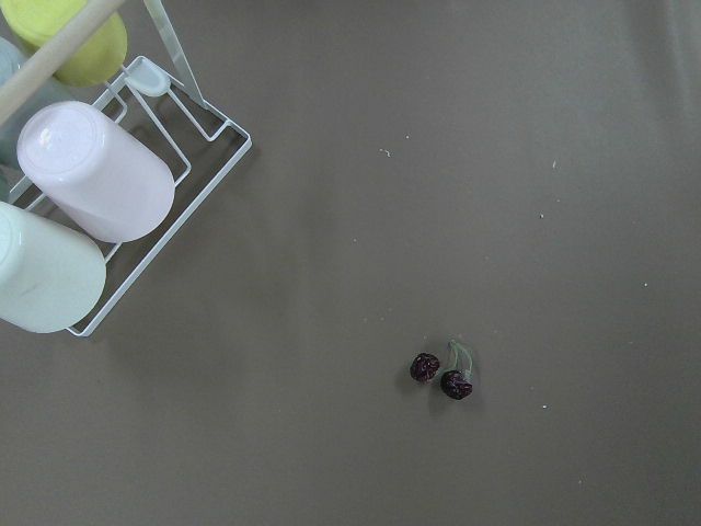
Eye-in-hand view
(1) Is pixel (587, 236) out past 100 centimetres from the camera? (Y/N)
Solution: N
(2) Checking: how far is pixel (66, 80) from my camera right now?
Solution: 37.6 centimetres
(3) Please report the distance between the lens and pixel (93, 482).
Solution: 41.1 centimetres
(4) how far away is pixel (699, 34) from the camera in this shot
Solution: 54.0 centimetres
